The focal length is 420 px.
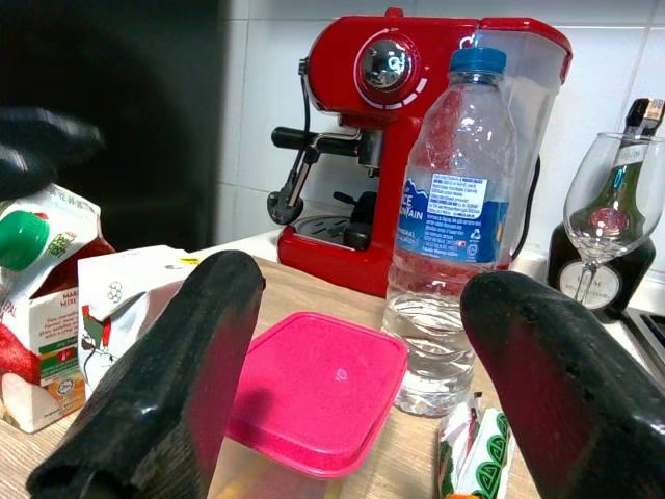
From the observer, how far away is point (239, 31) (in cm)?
72.9

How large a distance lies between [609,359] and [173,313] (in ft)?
0.222

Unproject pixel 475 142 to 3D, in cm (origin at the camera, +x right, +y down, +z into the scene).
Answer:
(7.4, -5.3, 21.8)

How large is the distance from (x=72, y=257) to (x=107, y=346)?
0.064m

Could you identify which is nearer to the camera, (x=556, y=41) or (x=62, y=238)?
(x=62, y=238)

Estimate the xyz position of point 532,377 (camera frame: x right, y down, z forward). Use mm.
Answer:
(35, 23, 73)

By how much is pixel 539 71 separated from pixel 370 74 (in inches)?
6.07

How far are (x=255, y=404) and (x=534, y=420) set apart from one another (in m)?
0.099

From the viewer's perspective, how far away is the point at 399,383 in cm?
17.6

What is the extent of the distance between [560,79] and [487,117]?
0.842 ft

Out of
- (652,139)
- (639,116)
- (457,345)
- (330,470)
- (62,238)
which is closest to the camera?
(330,470)

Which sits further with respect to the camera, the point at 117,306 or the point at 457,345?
the point at 457,345

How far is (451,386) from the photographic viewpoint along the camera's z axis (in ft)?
0.814

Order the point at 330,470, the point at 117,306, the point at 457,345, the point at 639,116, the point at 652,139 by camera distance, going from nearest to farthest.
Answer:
the point at 330,470, the point at 117,306, the point at 457,345, the point at 652,139, the point at 639,116

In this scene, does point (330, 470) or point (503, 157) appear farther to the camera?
point (503, 157)

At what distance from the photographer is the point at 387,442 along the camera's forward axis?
231mm

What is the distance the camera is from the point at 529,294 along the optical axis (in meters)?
0.078

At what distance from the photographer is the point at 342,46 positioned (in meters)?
0.422

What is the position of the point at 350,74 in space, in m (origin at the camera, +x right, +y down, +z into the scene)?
(0.019, -0.171, 0.423)

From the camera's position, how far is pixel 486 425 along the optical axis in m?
0.196

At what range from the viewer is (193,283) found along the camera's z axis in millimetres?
80

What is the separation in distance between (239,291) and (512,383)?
0.186 feet

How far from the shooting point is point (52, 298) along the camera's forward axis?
0.632 ft
